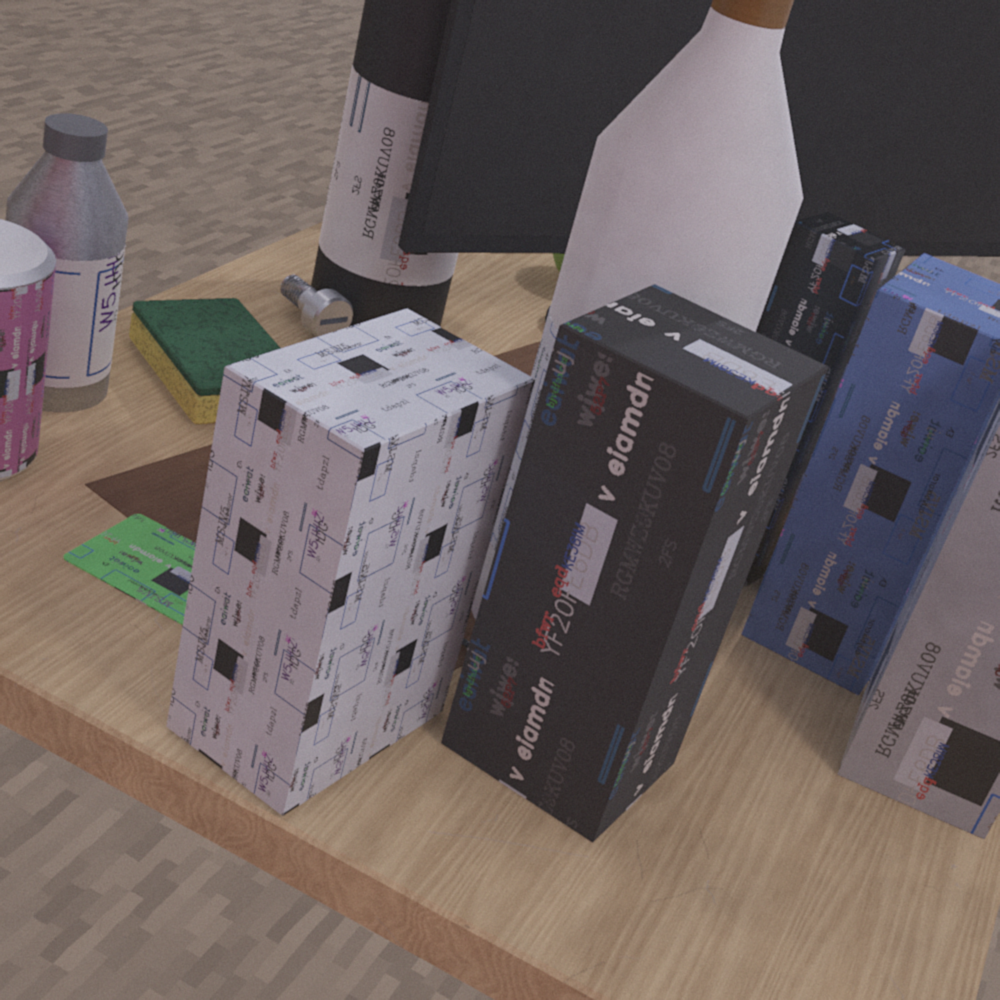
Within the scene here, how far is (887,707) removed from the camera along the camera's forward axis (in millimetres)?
665

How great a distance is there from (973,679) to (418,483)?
265 millimetres

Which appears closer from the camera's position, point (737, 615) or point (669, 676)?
point (669, 676)

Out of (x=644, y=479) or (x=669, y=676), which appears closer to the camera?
(x=644, y=479)

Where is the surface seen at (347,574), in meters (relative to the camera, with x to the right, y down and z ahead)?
(-0.053, 0.026, 0.531)

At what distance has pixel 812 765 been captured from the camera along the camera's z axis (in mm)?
691

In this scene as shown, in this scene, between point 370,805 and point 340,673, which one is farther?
point 370,805

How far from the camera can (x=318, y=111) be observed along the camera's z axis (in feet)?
14.075

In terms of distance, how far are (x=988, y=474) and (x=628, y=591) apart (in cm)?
16.0

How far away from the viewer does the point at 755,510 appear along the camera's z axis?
0.577 meters

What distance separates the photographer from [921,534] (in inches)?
27.58

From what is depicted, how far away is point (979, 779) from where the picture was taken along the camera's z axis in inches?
26.08

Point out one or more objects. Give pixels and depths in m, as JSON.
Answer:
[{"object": "box", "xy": [882, 472], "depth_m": 0.700}, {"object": "bottle", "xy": [83, 251], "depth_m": 0.750}]

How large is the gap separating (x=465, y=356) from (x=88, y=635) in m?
0.210

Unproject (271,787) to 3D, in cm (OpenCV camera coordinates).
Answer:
(-8.7, 11.0, 58.1)

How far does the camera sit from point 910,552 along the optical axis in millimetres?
706

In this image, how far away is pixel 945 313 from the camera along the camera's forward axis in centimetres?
66.3

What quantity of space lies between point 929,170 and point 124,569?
2.056 feet
